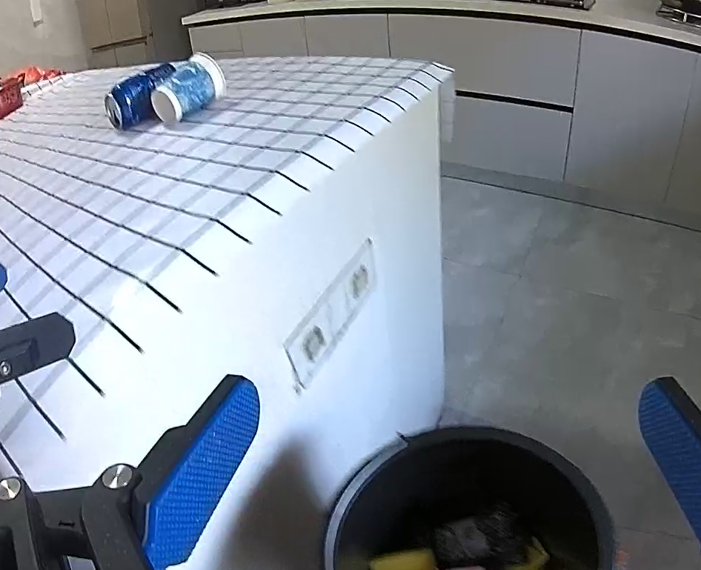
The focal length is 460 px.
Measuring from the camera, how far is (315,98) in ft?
1.72

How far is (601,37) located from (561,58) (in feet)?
0.57

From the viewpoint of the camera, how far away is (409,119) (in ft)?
1.70

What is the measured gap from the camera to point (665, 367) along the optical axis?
1072 mm

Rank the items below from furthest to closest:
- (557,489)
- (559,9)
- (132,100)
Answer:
(559,9) > (132,100) > (557,489)

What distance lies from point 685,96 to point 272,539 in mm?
1714

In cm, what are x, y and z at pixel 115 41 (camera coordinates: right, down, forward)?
(-154.0, -140.7, 225.1)

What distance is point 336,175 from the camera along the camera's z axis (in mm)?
413

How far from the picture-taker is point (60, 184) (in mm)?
462

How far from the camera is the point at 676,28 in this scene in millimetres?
1081

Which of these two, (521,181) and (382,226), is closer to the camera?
(382,226)

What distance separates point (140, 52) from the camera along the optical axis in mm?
2187

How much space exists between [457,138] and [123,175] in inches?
63.66

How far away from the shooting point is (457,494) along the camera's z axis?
1.483 feet

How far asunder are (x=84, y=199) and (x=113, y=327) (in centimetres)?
22.0

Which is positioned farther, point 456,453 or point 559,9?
point 559,9

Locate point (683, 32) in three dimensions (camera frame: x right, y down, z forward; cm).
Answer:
(107.1, -84.4, 104.0)

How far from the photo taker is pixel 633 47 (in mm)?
1169

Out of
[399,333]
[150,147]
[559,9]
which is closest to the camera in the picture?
[150,147]

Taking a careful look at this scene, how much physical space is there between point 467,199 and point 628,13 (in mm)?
1019

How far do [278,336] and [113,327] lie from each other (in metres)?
0.19

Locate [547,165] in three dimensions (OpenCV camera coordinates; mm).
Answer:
(787, -481, 1669)

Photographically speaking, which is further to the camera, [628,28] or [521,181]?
[521,181]
